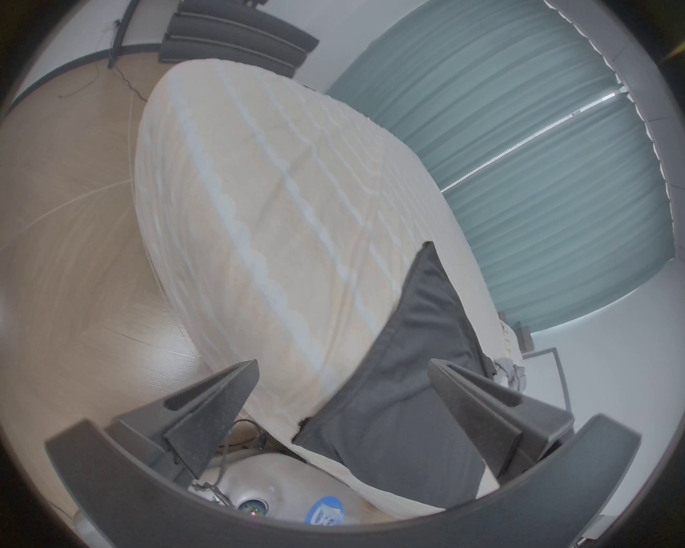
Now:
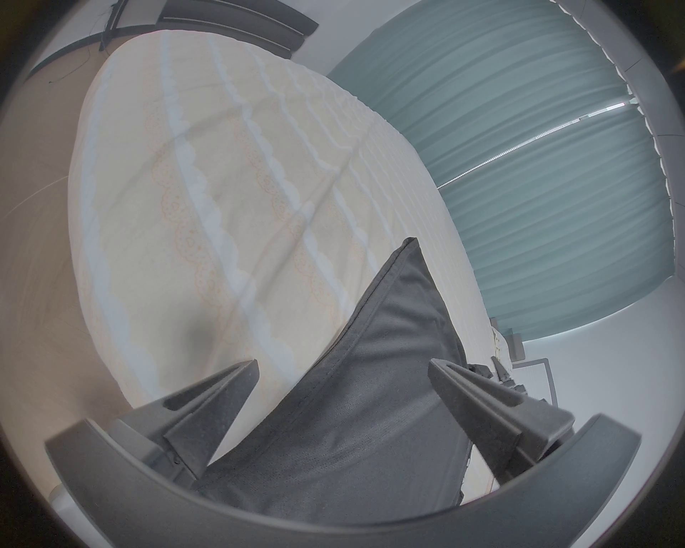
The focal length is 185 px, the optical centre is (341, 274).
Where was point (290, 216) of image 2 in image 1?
[360, 231]
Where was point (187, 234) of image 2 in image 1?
[312, 243]
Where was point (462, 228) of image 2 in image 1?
[467, 228]
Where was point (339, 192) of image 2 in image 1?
[379, 211]
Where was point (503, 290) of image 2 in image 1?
[509, 285]
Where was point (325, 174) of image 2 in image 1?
[369, 198]
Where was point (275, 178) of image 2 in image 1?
[345, 204]
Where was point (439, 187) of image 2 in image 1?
[442, 191]
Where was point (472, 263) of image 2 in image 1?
[478, 261]
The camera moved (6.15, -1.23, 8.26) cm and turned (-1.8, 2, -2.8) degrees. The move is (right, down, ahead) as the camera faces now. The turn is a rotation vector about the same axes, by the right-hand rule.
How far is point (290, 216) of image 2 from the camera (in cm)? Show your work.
In image 1: (360, 231)
Lens distortion: small
Corrected for the turn = (360, 231) rotated by (1.8, -2, 2.8) degrees = (356, 226)
Parallax in x = 356 − 290 = 66 px
Pixels from centre = 356 − 341 = 15 px
Depth = (focal length × move right − pixels from centre × move ahead) ÷ parallax = (185 × 6.15 − 15 × 8.26) ÷ 66 = (1137.75 − 123.9) ÷ 66 = 1013.85 ÷ 66 = 15.4 cm
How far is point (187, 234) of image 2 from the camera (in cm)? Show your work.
In image 1: (312, 243)
Lens distortion: too large to triangulate
Estimated depth ≈ 9.1 cm
